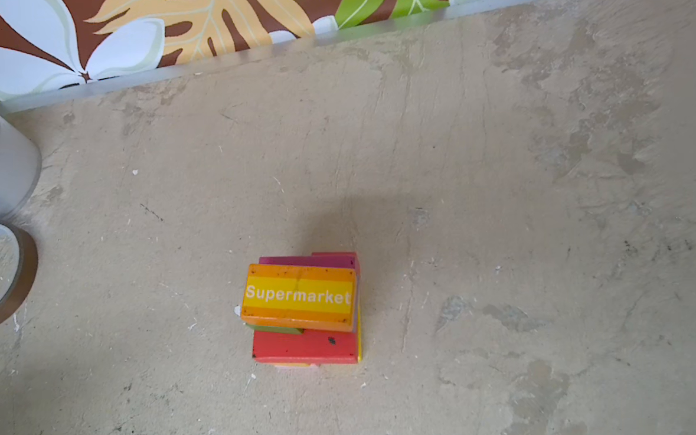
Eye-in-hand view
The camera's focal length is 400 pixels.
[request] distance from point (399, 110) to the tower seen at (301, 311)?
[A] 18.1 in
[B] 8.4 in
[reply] B
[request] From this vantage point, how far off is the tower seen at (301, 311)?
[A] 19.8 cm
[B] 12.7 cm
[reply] A
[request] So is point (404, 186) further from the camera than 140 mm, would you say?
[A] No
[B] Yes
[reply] B
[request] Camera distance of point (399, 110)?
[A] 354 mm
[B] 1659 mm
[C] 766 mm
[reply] A
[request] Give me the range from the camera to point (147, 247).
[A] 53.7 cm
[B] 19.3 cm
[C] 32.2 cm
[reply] C
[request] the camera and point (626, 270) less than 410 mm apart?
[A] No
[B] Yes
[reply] B
